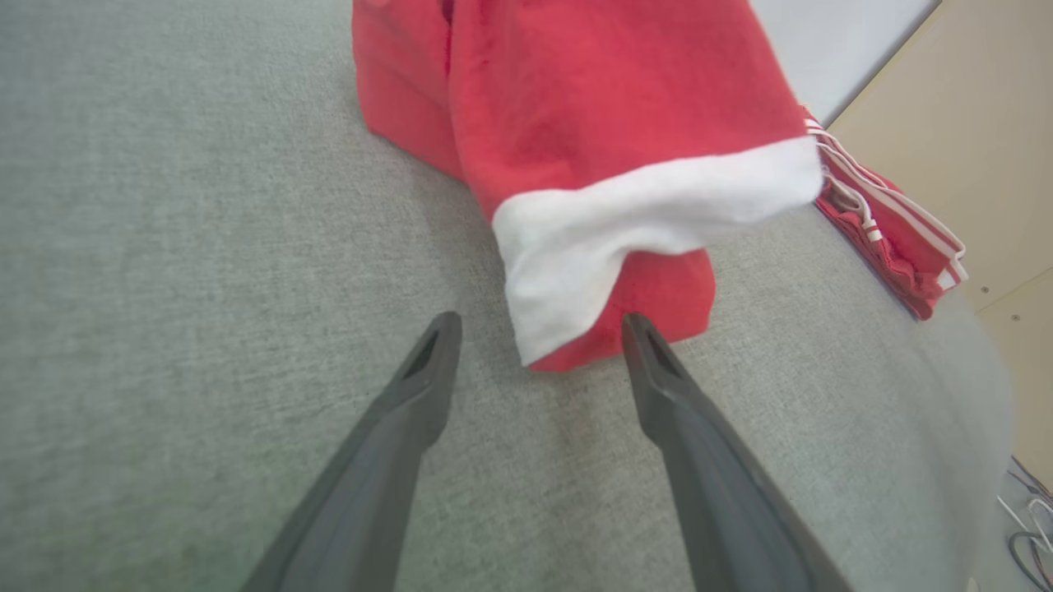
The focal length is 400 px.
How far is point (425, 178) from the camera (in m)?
0.14
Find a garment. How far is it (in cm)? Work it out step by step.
Location: (905, 241)
Opposite edges: (845, 234), (894, 186)
Size in pixels = sqrt((894 - 845)^2 + (234 - 186)^2) = 69 px
True size: about 4.7 cm
Depth = focal length * true size / size in pixels = 400 * 4.7 / 69 = 27.2 cm
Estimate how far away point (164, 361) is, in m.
0.08
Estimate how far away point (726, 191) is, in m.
0.09
